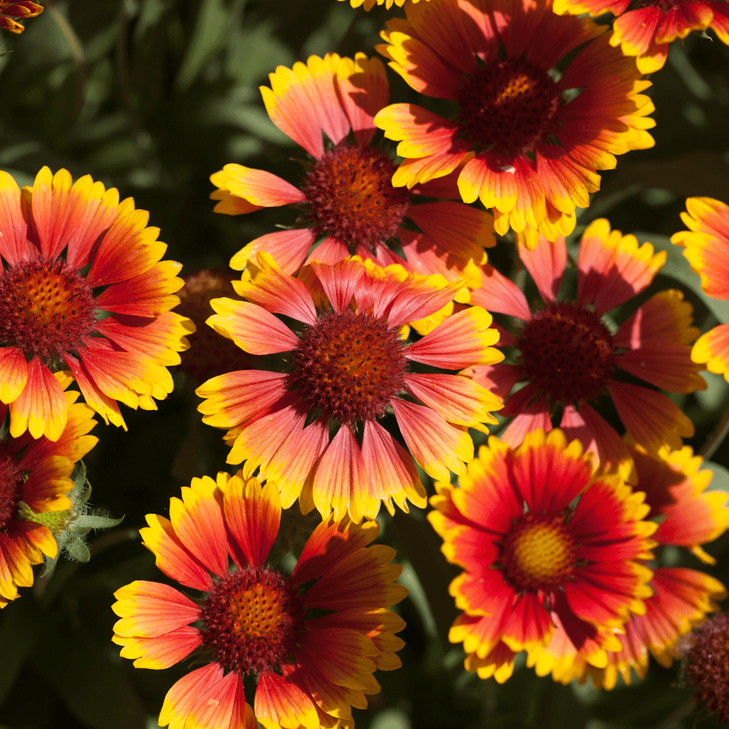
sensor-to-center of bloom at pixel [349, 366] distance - 256 millimetres.
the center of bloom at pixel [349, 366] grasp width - 25 millimetres.
